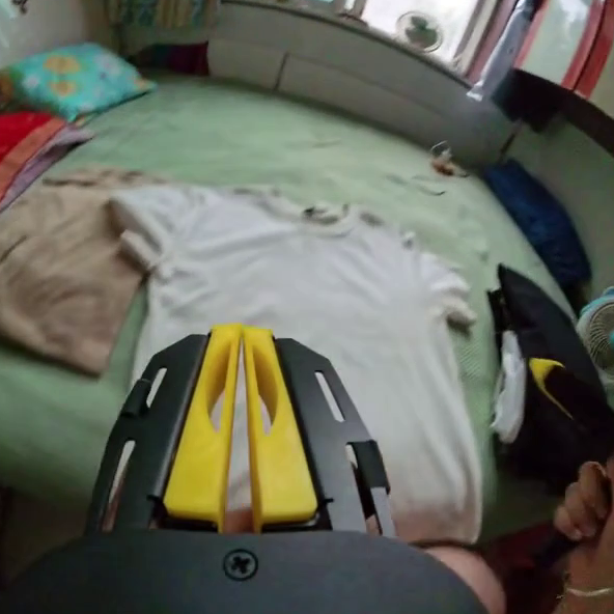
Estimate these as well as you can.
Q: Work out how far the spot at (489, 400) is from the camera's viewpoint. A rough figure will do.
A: 48 centimeters
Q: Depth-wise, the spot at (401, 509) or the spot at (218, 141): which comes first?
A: the spot at (401, 509)
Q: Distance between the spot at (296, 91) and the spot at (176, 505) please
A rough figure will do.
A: 181 centimeters
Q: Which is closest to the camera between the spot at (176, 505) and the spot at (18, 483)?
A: the spot at (176, 505)
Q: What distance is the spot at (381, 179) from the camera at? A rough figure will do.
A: 92 centimeters
